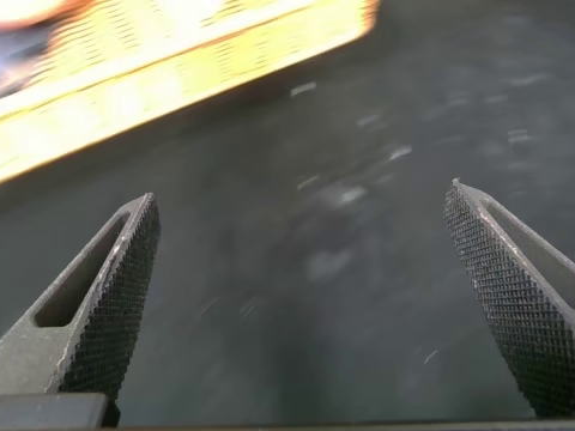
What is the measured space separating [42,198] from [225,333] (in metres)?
0.16

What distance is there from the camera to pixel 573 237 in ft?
0.96

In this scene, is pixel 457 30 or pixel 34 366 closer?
pixel 34 366

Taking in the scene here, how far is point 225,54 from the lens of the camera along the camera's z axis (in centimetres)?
25.8

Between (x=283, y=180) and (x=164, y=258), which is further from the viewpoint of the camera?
(x=283, y=180)

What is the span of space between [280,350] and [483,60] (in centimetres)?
28.9

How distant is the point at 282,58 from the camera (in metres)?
0.29

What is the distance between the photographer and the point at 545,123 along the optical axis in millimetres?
321

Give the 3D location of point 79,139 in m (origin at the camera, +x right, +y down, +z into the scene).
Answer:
(-0.144, -0.053, 0.260)

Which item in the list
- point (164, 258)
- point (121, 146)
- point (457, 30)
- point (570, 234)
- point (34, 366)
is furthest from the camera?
point (457, 30)

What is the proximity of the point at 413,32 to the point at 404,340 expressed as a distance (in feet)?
0.82

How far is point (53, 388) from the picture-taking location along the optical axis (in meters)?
0.06

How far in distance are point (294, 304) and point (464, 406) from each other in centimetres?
12.5

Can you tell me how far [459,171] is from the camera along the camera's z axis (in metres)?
0.30

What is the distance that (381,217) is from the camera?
0.28m

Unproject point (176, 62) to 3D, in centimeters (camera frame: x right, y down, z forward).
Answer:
(-7.0, -9.6, 24.0)

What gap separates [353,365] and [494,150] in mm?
198

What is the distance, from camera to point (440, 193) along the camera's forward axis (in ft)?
0.95

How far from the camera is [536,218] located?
0.29 m

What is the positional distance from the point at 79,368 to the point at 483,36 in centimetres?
38.7

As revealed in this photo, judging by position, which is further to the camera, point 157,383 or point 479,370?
point 479,370

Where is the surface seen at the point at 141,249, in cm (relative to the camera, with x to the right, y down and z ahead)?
(-3.9, 0.9, 10.3)

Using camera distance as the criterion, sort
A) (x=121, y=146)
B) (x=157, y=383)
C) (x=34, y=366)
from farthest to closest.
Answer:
(x=121, y=146) > (x=157, y=383) > (x=34, y=366)
